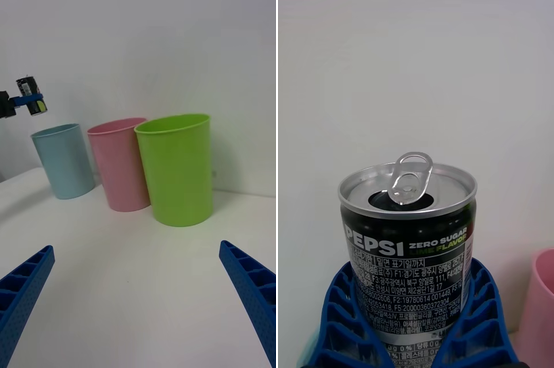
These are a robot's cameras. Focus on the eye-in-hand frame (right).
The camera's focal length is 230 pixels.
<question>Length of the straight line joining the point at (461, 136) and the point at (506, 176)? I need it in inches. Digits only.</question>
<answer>3.6</answer>
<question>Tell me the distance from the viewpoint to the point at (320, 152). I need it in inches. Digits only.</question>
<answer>10.3</answer>
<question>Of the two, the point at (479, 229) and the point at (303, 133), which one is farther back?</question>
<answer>point at (479, 229)</answer>
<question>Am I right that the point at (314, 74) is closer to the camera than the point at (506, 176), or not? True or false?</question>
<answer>true</answer>
